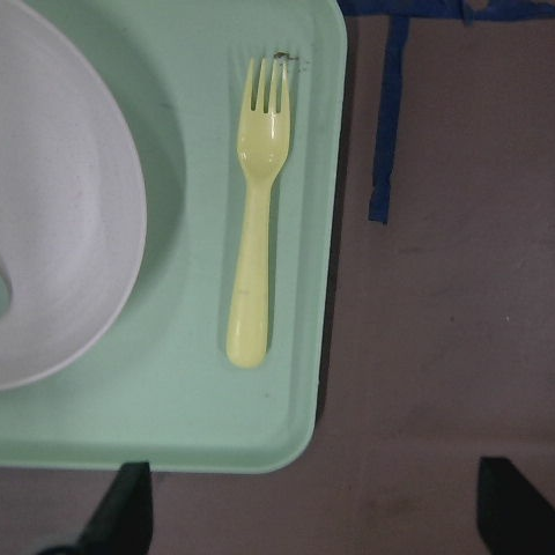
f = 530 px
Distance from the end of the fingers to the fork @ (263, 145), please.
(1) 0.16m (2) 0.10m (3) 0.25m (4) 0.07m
1
